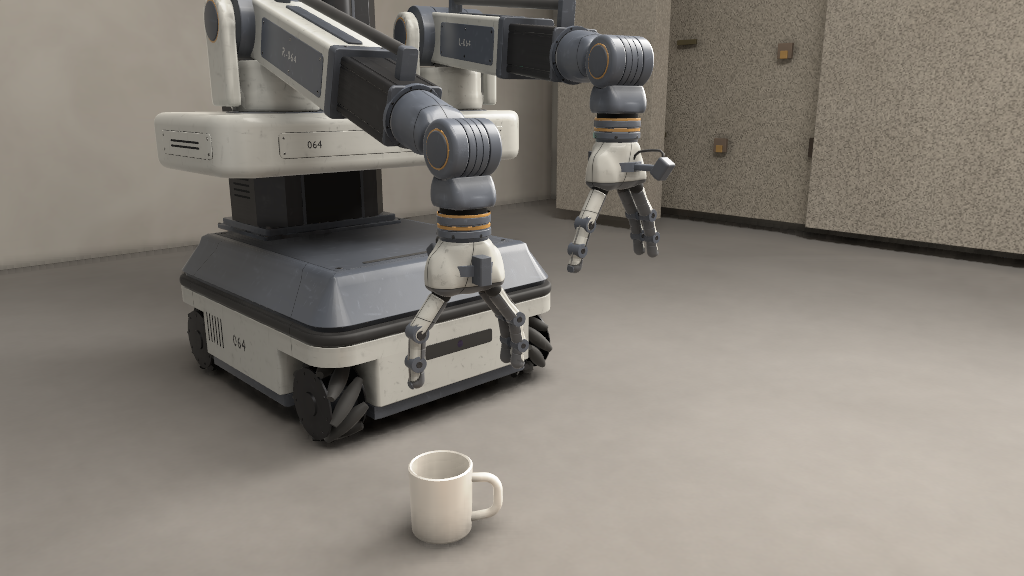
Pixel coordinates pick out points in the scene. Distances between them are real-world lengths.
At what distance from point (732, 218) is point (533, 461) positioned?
2326 millimetres

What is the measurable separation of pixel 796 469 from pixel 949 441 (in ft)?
0.918

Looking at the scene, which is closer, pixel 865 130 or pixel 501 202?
pixel 865 130

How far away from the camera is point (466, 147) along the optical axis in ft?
2.491

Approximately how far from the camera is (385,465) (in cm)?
105.3

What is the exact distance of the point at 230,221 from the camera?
143.0 cm

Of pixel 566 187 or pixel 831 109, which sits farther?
pixel 566 187

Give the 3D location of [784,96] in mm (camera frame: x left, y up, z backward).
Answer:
(-1014, 713, -2759)

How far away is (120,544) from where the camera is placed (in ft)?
2.841

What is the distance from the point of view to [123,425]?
1182 millimetres

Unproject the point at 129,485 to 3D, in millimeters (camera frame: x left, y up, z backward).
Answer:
(515, -266, -998)

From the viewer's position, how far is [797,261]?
2.384 m

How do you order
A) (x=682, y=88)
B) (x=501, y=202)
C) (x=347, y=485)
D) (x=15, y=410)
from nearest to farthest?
(x=347, y=485)
(x=15, y=410)
(x=682, y=88)
(x=501, y=202)

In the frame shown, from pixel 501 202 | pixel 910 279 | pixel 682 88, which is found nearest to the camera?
pixel 910 279

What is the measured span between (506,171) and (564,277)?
1570 mm

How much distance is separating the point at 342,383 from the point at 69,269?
1.634 m

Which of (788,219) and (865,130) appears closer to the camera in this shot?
(865,130)

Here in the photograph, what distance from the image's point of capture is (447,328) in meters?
1.174

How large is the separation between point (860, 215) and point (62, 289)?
8.251 ft

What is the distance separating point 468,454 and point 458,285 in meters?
0.379

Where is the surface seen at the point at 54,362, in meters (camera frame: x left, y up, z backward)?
(0.905, -0.147, -1.466)

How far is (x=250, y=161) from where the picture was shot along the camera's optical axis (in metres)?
1.048

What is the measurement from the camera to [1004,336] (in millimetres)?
1628
